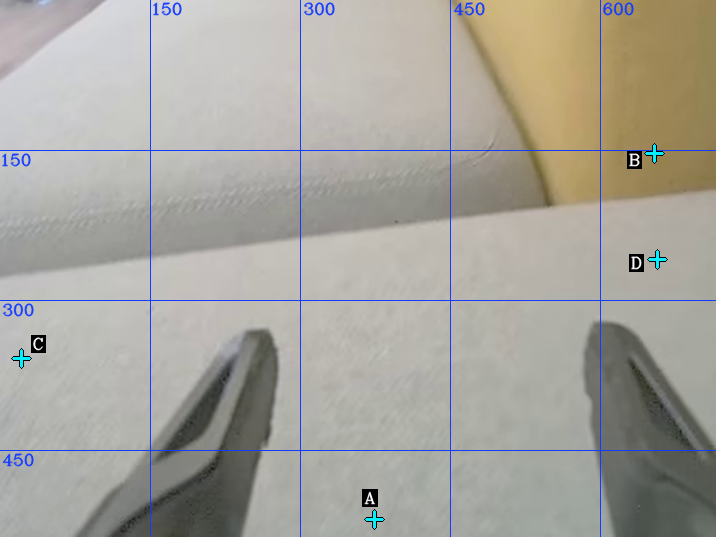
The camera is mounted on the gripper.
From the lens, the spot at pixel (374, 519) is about 214 mm away.
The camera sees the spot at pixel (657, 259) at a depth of 317 mm.
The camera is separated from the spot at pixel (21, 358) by 323 mm.
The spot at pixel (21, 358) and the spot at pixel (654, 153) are 385 mm apart.
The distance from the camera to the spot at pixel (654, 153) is 487 mm.
